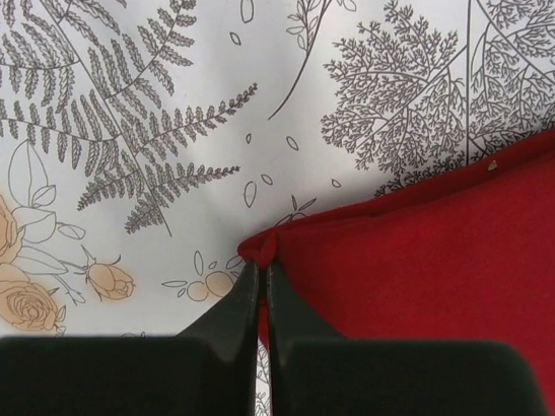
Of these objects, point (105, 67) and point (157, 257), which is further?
point (157, 257)

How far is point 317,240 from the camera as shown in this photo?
14.2 cm

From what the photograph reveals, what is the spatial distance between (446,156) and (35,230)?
0.15 meters

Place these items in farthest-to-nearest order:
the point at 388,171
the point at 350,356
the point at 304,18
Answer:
the point at 388,171
the point at 304,18
the point at 350,356

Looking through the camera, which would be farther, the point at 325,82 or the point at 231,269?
the point at 231,269

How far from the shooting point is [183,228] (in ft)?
0.48

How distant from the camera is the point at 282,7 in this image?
0.387 feet

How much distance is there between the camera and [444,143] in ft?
0.45

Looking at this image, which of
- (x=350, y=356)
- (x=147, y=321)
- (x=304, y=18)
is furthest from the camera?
(x=147, y=321)

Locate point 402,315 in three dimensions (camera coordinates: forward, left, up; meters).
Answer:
(0.151, -0.047, -0.041)

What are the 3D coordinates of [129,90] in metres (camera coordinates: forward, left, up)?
(0.127, 0.047, 0.038)

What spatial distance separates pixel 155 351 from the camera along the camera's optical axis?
0.107 feet

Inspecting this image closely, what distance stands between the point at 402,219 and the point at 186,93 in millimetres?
83

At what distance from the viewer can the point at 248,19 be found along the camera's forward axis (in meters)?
0.12

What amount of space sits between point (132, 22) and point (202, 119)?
35 mm

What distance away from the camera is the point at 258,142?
135 mm

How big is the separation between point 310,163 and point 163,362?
0.367ft

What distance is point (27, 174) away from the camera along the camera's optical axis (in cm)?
13.7

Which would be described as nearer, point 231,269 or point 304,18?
point 304,18

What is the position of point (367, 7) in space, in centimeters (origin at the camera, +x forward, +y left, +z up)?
(11.9, -2.7, 5.9)

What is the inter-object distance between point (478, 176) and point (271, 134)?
7.1 centimetres

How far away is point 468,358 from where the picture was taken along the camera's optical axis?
3.3cm
